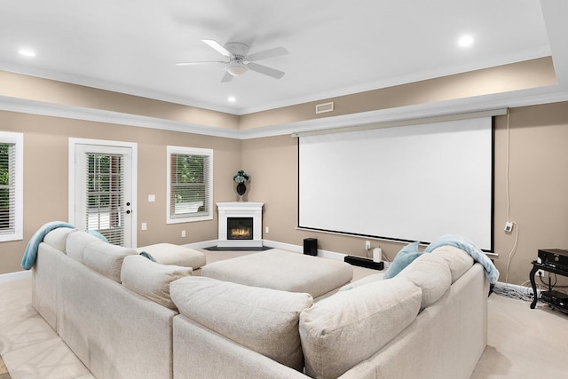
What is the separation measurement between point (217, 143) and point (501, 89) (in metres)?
5.07

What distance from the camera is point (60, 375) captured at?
226 cm

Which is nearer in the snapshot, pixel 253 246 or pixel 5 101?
pixel 5 101

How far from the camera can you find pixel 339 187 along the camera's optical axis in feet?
18.9

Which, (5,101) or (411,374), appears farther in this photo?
(5,101)

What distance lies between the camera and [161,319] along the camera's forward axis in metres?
1.55

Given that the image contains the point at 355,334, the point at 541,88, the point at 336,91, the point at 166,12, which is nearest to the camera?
the point at 355,334

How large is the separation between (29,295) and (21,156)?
1926mm

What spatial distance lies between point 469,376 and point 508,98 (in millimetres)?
3362

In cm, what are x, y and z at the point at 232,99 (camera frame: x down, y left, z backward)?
(-166, 96, -589)

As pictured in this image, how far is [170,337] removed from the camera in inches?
58.8

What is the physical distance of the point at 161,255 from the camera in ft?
12.4

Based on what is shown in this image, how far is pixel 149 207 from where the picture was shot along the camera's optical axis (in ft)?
19.1

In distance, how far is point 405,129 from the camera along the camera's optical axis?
196 inches

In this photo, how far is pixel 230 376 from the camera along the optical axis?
1177 mm

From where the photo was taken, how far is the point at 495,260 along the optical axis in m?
4.25

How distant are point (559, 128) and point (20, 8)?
18.9 feet

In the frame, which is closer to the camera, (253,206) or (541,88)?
(541,88)

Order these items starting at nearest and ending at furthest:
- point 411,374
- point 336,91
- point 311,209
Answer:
point 411,374, point 336,91, point 311,209

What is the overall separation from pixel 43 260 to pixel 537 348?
4464 mm

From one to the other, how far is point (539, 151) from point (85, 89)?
6.21 meters

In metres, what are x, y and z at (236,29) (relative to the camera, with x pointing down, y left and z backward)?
(-1.60, 0.48, -3.20)

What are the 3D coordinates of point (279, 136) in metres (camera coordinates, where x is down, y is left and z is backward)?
(-1.11, 0.10, -6.66)
